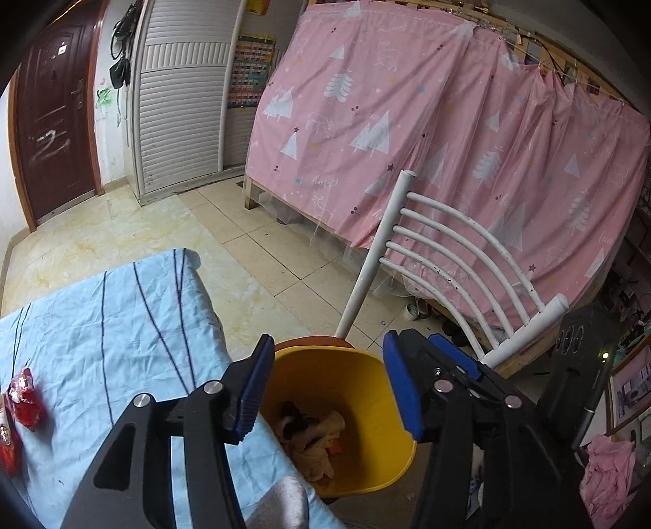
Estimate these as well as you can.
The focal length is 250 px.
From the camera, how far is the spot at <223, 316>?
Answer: Looks like 107 centimeters.
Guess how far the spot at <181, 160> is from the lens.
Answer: Somewhere near 155 centimeters.
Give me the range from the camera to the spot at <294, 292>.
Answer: 128 centimeters, roughly.
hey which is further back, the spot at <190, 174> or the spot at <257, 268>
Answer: Probably the spot at <190, 174>.
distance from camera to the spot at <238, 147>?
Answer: I'd say 192 centimeters.
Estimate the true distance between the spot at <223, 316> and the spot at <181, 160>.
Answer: I'd say 136 centimeters.
